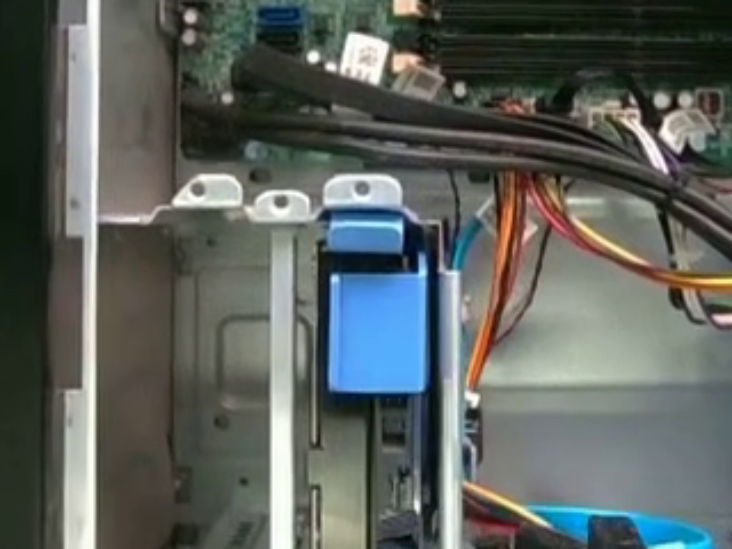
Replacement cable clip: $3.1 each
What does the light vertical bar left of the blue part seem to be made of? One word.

Metal

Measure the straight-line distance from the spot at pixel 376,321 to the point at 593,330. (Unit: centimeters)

Approx. 17.9 centimetres

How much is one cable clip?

One replacement cable clip costs $3.1.

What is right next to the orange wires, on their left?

An upright metal strip is just to the left of the orange wires.

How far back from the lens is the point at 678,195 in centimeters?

Approx. 27.5 centimetres

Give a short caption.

Inside an open computer case

